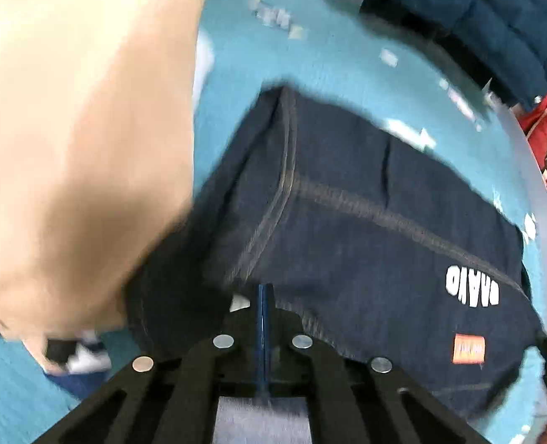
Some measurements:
**Question:** How much farther into the scene does the spot at pixel (354, 249) lie than the beige garment at (53, 145) in inches? Leave out the unit.
**Answer:** 4.5

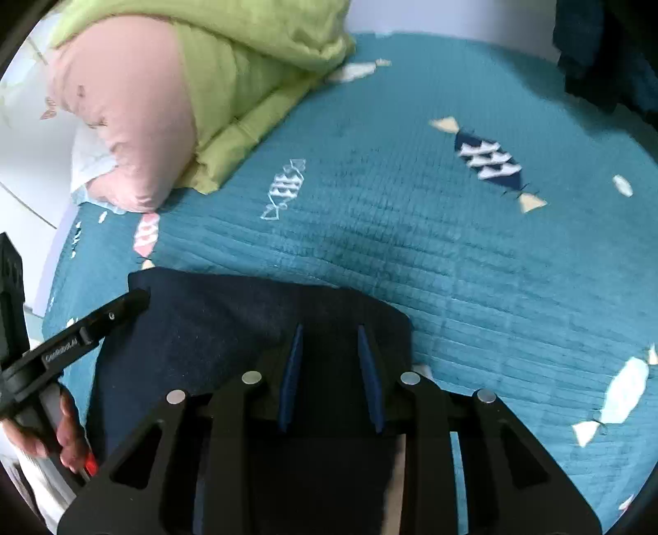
**Question:** How much farther into the scene does the teal bedspread at (452, 247) lie than the spot at pixel (235, 408) in inches? Leave out the unit.
**Answer:** 6.7

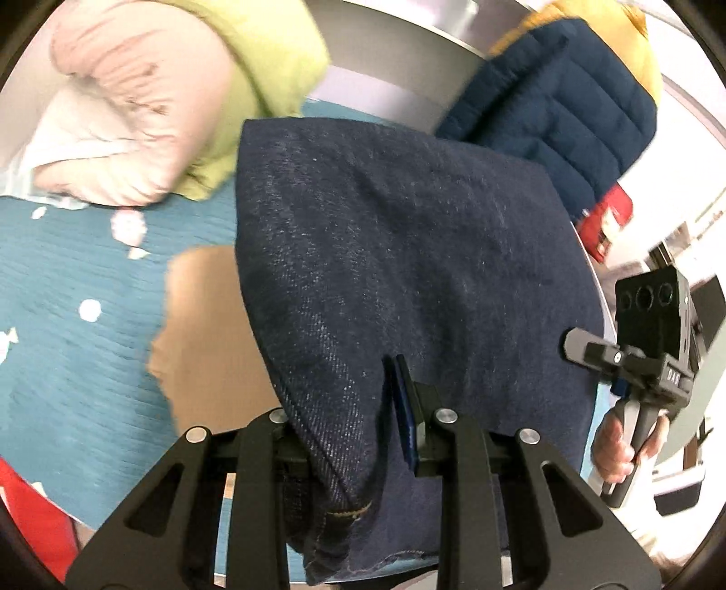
**Question:** How much farther into the scene does the navy quilted puffer jacket at (567, 118) lie than the spot at pixel (201, 271) in inches? Leave out the unit.
**Answer:** 3.8

